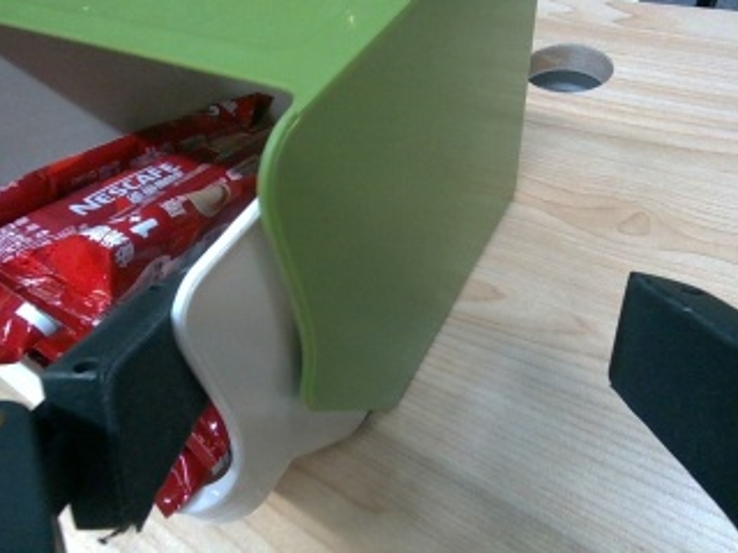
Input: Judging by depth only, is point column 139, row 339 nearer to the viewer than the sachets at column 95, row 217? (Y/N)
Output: Y.
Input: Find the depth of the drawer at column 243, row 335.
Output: 0.086 m.
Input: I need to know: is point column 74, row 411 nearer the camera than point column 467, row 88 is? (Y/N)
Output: Y.
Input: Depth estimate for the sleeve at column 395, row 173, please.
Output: 0.117 m.
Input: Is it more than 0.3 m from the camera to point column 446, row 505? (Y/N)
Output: N.
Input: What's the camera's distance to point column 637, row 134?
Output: 0.249 m.
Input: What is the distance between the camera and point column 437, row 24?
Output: 0.110 m.
